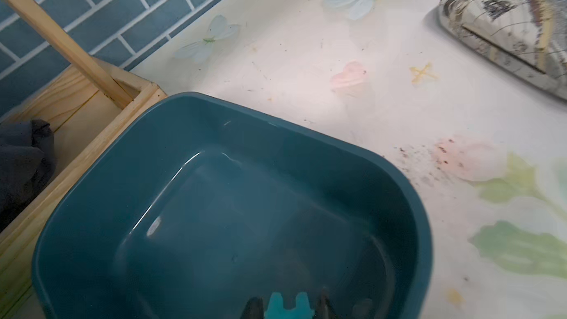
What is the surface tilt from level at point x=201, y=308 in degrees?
4 deg

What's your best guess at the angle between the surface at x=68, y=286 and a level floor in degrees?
86 deg

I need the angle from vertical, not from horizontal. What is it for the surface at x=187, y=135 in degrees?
6 deg

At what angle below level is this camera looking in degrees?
51 deg

